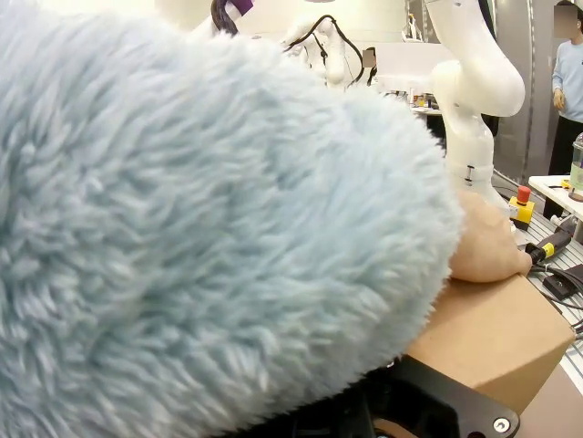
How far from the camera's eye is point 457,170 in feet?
2.057

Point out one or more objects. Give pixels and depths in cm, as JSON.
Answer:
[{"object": "red emergency-stop button", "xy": [522, 194], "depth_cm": 69.3}]

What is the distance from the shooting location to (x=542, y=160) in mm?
2679

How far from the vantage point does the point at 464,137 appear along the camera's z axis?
59.7 centimetres

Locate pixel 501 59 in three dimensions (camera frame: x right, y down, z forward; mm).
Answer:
(390, -301, 465)

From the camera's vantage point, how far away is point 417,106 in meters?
2.122

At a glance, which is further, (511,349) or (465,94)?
(465,94)

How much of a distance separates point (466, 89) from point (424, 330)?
575 mm

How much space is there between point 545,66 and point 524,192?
287.3 centimetres

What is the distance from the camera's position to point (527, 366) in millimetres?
124

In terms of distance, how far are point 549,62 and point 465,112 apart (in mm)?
2979

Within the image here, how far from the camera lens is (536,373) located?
0.129 meters

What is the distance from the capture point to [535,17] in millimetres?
2129

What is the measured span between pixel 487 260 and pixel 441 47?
2.248 metres

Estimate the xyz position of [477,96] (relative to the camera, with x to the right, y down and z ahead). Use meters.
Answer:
(0.360, -0.243, 0.527)

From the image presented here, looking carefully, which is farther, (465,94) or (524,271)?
(465,94)

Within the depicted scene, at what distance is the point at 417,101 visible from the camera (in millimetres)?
2117

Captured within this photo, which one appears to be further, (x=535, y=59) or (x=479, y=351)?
(x=535, y=59)
